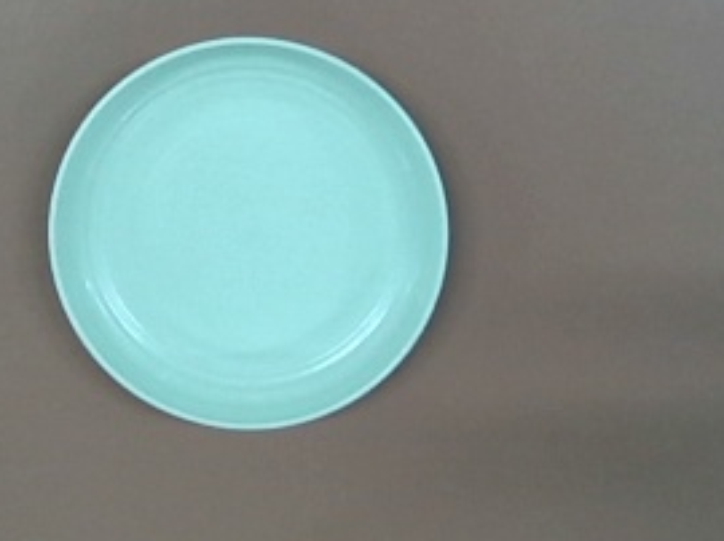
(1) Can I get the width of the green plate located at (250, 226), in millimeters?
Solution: My estimate is 197 mm.
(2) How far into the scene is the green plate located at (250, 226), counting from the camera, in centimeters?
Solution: 53.2 cm.
